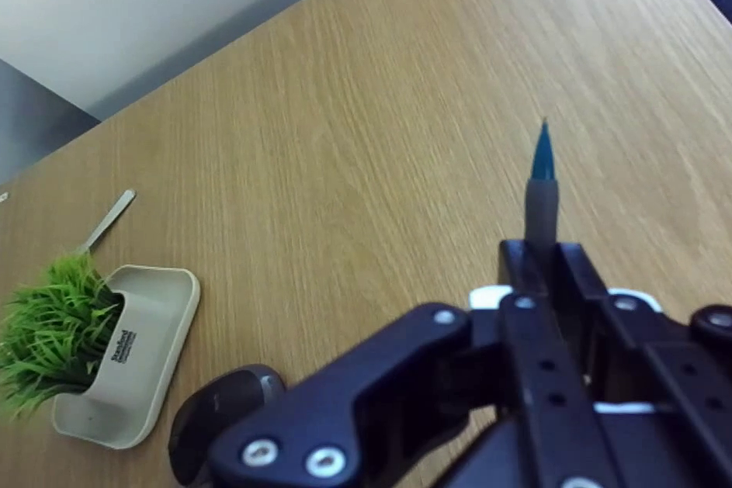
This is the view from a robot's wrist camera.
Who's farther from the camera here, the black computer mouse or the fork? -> fork
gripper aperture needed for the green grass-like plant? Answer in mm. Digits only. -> 81
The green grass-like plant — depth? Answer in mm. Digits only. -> 386
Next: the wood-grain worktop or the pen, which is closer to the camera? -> pen
